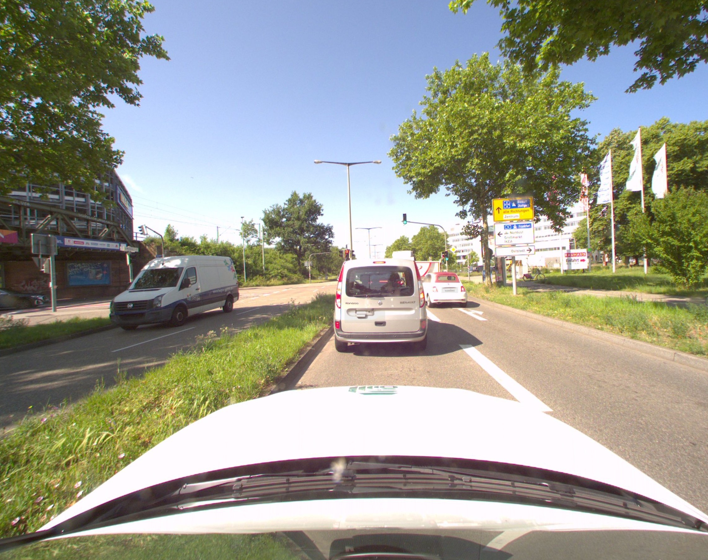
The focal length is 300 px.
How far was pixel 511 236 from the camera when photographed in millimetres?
14890

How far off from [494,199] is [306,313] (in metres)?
11.8

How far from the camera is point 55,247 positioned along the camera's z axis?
773 inches

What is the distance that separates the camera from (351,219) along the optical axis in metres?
24.2

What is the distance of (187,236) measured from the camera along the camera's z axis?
45133 millimetres

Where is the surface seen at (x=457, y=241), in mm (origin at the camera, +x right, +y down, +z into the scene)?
(8640, -3160, 24807)

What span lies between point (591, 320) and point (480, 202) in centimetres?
1252

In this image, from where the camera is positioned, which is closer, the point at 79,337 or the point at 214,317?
the point at 79,337

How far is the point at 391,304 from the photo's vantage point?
17.8 feet

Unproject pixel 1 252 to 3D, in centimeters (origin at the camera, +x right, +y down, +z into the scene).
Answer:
(-3388, -270, 3101)

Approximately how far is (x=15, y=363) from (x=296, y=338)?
6.29m

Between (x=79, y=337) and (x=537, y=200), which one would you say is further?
(x=537, y=200)

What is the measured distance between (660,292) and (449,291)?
398 inches

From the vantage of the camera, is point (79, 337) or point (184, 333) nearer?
point (184, 333)

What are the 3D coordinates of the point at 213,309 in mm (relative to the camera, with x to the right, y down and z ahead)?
(-5978, 1219, 13365)

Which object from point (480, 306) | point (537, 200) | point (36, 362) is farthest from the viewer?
point (537, 200)

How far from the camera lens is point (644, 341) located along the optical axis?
213 inches

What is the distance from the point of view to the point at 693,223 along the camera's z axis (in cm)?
1423

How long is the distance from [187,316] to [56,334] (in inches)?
134

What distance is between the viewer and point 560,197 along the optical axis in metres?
16.5

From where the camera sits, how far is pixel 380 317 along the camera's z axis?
5.46 metres

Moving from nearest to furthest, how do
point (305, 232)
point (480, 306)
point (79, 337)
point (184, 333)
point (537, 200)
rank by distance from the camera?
point (184, 333)
point (79, 337)
point (480, 306)
point (537, 200)
point (305, 232)

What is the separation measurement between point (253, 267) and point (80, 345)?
4071 centimetres
